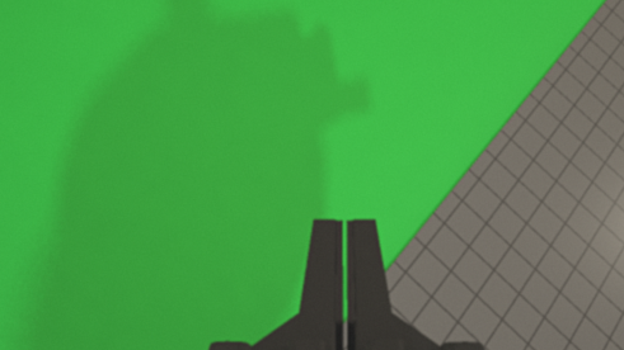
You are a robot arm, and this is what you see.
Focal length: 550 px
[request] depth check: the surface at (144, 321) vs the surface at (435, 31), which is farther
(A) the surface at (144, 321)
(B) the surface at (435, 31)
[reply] (B) the surface at (435, 31)
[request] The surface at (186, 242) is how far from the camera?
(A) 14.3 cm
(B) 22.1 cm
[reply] (B) 22.1 cm
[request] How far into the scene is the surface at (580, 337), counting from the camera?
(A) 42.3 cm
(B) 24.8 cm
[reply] (B) 24.8 cm
